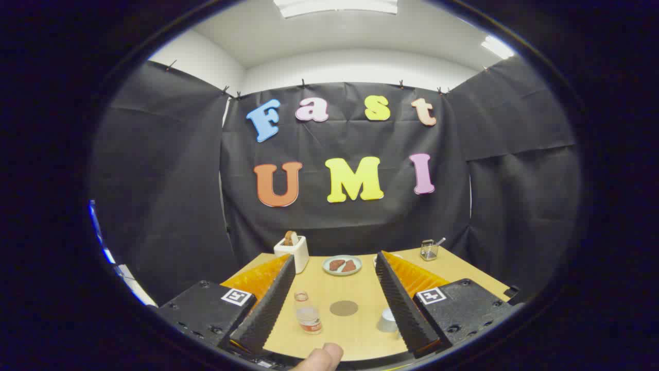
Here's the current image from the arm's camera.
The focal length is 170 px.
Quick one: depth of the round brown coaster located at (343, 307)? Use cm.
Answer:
44.4
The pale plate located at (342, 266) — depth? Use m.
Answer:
0.754
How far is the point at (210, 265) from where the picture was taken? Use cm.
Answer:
75.1
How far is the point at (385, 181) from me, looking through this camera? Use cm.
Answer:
103.8
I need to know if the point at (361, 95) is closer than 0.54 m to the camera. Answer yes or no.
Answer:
No
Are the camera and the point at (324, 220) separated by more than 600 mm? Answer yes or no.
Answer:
Yes
